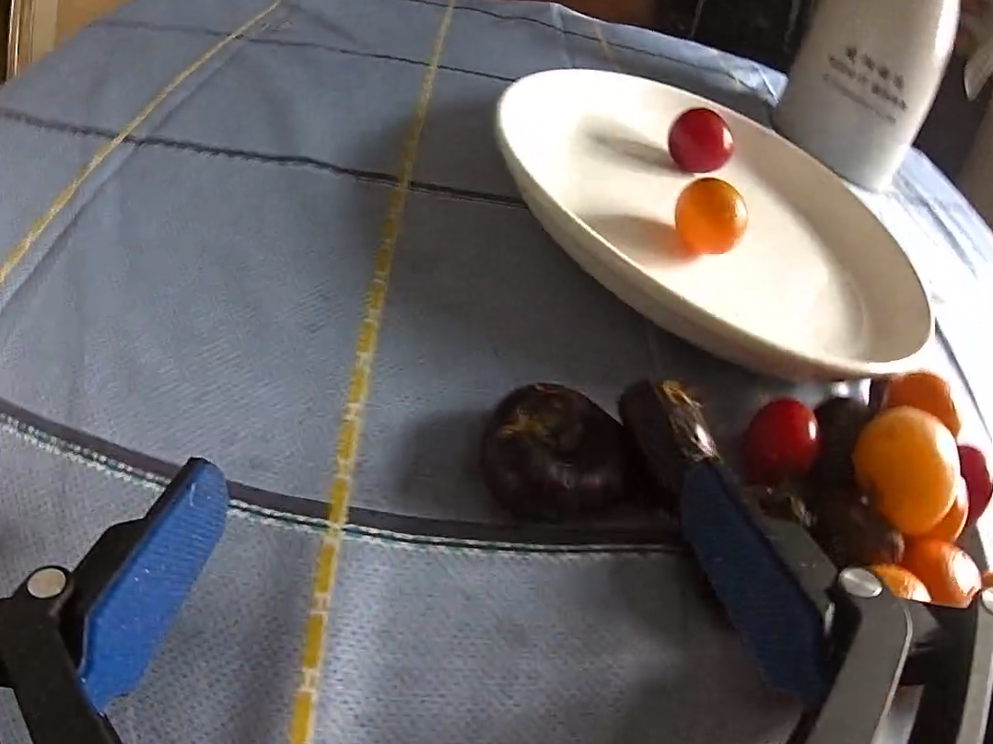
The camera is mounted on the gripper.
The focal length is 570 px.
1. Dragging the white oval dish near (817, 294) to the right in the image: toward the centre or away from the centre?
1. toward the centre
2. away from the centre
2. away from the centre
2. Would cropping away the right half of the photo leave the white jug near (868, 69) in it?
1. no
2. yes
1. no
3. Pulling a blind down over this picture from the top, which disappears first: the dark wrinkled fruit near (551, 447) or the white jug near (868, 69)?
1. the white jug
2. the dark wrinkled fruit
1. the white jug
